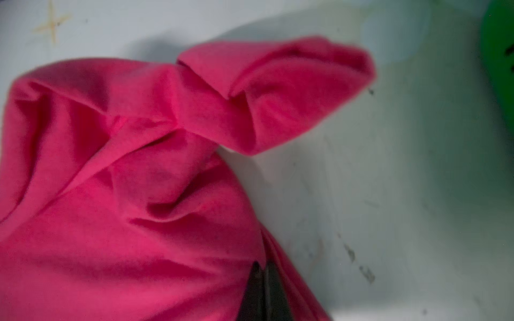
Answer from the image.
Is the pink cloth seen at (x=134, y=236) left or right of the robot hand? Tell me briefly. From what I can see, left.
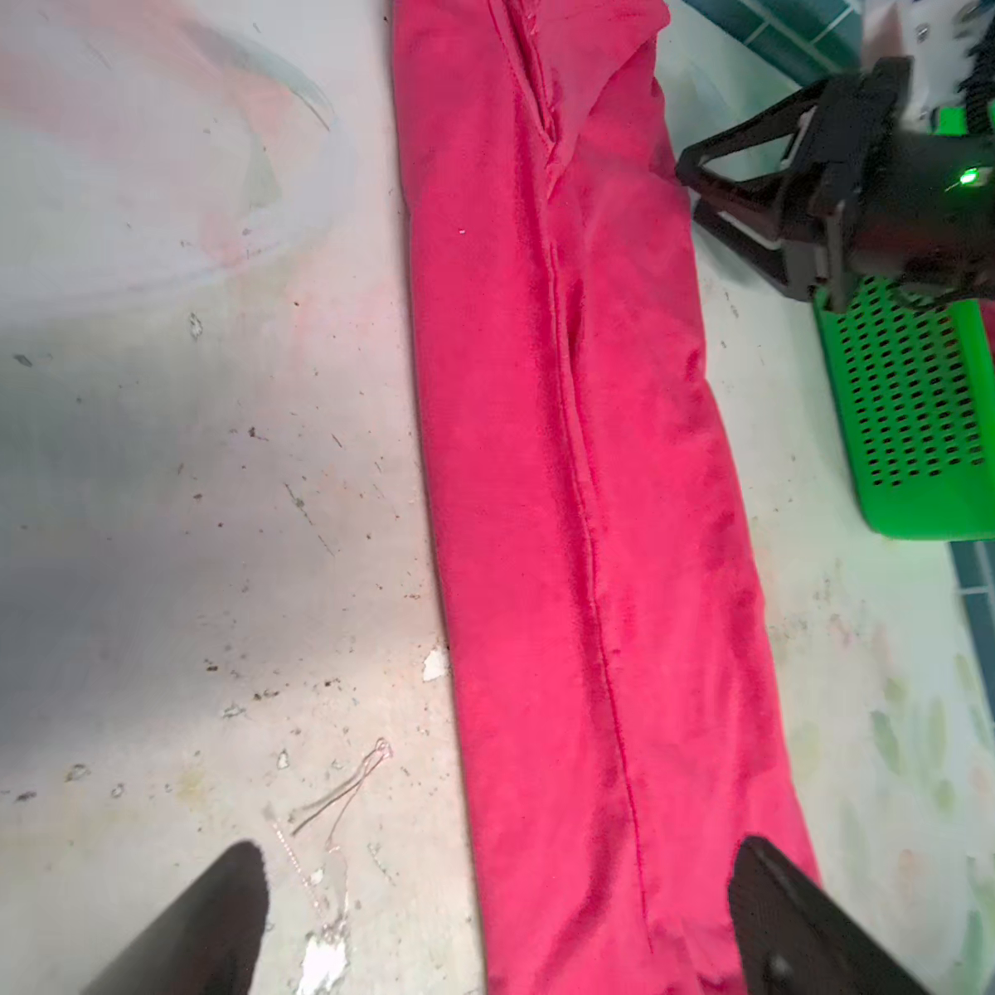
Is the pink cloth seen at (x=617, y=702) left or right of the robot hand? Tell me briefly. From what I can see, right.
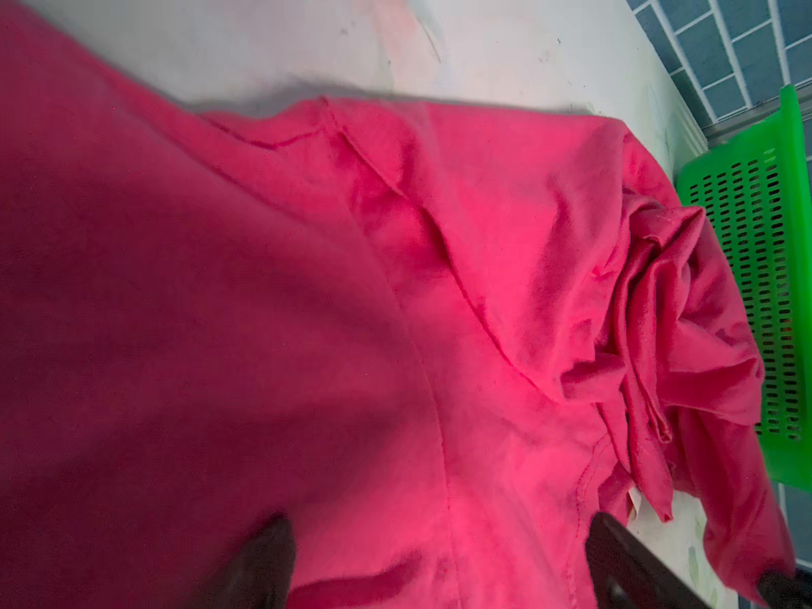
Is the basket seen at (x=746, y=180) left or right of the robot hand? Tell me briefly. From what I can see, right.
